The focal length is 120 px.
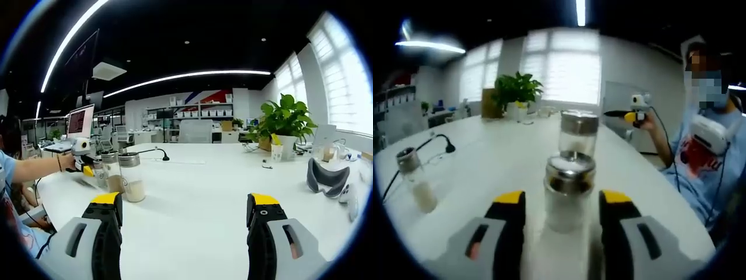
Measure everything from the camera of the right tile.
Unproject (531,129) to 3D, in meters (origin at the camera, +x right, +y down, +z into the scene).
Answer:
(-0.158, -0.047, 0.595)

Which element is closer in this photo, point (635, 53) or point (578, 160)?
point (578, 160)

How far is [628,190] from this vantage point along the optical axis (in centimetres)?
18.9

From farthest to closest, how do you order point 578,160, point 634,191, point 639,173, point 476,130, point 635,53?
1. point 635,53
2. point 476,130
3. point 639,173
4. point 634,191
5. point 578,160

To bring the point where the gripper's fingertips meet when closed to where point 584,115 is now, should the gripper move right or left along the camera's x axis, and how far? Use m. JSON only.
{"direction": "right", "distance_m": 0.029}

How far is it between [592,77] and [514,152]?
7.727ft

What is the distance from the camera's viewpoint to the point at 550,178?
0.302 ft

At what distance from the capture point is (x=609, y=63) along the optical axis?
6.659 ft

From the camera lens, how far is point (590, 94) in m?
2.276

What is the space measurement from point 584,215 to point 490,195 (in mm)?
143

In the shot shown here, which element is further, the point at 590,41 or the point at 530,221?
the point at 590,41

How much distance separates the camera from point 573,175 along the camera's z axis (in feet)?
0.286

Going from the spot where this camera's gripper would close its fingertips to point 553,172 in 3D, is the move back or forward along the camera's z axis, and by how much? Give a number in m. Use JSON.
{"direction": "back", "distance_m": 0.034}

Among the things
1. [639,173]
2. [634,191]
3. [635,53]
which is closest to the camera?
[634,191]

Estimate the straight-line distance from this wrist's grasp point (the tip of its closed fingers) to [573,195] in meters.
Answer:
0.036

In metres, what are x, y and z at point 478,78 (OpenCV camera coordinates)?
(-2.343, -1.658, 2.492)

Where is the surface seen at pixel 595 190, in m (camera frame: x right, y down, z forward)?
(0.057, 0.090, 0.195)

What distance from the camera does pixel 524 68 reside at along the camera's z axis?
2.291 meters

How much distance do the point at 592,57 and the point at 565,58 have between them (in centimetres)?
54.7

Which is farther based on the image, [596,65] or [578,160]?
[596,65]

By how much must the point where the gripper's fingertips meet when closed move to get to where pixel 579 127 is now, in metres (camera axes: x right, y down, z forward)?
(0.023, -0.063, 0.025)

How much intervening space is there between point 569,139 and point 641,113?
390 mm

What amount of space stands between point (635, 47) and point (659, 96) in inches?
48.57

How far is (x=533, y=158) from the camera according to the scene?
29.1 cm

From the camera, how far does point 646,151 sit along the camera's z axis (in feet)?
7.703

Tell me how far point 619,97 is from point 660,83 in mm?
1364

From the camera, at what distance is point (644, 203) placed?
0.492ft
